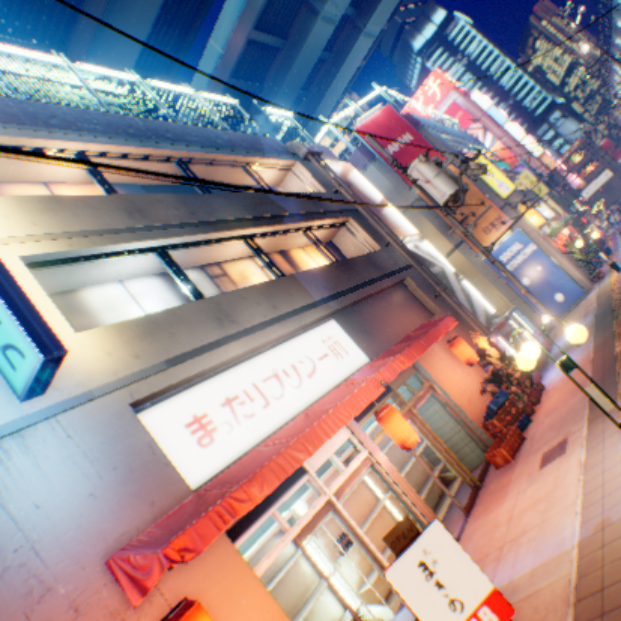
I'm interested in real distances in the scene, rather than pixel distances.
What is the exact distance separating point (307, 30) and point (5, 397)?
103 ft

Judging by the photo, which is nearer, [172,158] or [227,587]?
[227,587]

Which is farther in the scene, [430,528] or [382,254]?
[382,254]

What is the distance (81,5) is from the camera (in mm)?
23309

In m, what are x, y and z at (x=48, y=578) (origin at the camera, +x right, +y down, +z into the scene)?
(-2.67, 2.75, 5.51)

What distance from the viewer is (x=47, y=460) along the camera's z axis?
20.5 feet

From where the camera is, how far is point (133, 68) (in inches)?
1022

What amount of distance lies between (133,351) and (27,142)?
210 inches

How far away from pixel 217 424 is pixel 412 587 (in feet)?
13.6

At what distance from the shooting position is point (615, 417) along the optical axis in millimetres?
8074

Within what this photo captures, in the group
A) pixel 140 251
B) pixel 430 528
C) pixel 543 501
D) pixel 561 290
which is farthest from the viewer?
pixel 561 290

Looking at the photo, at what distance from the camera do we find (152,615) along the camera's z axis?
227 inches

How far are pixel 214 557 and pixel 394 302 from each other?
10.1 metres

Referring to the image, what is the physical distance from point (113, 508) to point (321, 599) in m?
4.71

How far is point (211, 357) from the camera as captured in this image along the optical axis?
8.83 m

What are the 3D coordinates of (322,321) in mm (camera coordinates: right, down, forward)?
(358, 233, 12127)

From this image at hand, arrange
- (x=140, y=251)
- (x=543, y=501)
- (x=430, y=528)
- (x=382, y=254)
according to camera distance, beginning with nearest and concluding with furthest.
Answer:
(x=430, y=528) → (x=543, y=501) → (x=140, y=251) → (x=382, y=254)

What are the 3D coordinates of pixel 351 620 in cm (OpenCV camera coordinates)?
(75, 526, 851)

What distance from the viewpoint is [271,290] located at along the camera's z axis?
1124 cm

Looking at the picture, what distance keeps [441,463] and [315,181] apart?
1061 cm

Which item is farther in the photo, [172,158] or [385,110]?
[385,110]

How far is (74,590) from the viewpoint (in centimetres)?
555

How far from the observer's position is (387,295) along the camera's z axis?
49.9ft
